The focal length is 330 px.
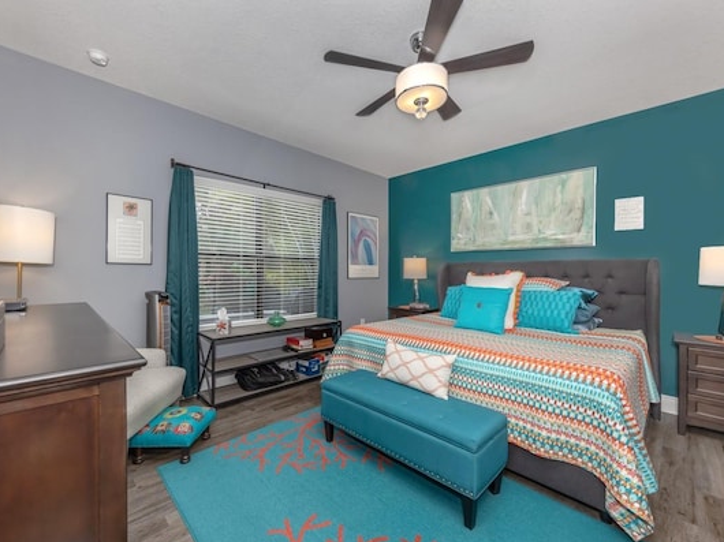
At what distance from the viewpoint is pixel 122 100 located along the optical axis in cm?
284

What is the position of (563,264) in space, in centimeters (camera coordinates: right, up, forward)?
(208, 6, 341)

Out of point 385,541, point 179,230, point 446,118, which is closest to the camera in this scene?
point 385,541

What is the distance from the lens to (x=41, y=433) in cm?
67

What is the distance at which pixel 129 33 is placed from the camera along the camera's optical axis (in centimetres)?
218

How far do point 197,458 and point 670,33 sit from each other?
13.2 feet

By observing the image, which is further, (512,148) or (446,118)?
(512,148)

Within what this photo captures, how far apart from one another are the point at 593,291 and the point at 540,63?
2.02 metres

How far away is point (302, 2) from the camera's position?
1.92 meters

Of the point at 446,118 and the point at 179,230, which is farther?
the point at 179,230

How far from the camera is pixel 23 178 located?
2407 millimetres

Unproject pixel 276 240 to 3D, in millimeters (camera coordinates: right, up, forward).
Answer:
(-999, 341, 3905)

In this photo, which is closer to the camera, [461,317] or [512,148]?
[461,317]

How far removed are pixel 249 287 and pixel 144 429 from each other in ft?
5.95

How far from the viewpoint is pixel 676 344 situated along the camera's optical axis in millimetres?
2620

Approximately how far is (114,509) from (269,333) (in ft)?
8.59

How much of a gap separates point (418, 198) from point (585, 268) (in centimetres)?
234

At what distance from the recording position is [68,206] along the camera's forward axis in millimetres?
2585

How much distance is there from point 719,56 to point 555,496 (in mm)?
3096

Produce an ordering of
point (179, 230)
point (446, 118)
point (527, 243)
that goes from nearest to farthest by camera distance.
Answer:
point (446, 118)
point (179, 230)
point (527, 243)

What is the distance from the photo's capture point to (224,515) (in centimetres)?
164

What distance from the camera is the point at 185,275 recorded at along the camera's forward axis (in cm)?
309

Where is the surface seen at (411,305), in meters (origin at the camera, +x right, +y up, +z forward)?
(0.67, -0.47, 4.41)
